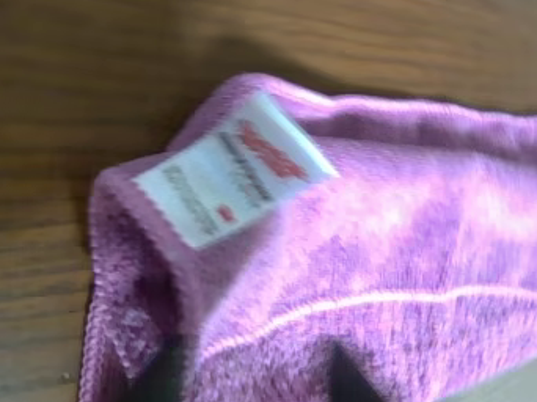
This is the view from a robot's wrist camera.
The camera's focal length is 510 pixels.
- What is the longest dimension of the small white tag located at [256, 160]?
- 1.3 in.
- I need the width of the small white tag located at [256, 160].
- 0.8 in.
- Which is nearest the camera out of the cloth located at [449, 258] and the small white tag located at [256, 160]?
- The small white tag.
